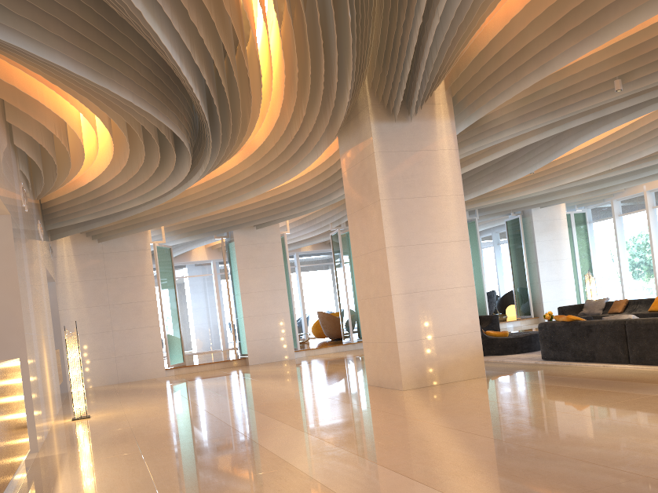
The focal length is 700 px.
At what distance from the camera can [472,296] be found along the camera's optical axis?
9.39 metres

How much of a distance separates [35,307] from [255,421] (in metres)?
3.85

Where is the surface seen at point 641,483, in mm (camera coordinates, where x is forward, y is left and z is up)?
(3659, -1707, -1288)

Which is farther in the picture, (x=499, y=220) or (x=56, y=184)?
(x=499, y=220)

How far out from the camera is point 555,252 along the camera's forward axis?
21.3m

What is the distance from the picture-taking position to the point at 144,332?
1748 cm

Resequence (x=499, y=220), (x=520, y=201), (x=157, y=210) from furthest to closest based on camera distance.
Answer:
(x=499, y=220) → (x=520, y=201) → (x=157, y=210)

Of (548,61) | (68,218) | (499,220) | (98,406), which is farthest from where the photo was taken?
(499,220)

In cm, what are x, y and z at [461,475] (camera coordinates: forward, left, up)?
(430, -84, -145)

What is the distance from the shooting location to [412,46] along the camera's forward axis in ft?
22.4

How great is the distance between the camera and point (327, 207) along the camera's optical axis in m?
18.5

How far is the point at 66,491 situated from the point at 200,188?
932cm

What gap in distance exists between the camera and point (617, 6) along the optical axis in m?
6.76

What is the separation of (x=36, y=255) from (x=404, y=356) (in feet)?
19.9

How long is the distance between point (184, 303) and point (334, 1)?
1823 cm

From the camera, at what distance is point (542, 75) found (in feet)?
26.6

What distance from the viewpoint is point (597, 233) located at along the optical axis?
22.4 meters

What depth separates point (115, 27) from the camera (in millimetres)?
6531

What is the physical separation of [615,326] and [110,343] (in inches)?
490

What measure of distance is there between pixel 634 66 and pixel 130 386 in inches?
472

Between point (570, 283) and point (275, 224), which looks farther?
point (570, 283)

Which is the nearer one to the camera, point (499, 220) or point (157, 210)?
point (157, 210)

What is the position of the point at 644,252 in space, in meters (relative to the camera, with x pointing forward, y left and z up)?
(20.52, -9.38, -0.17)
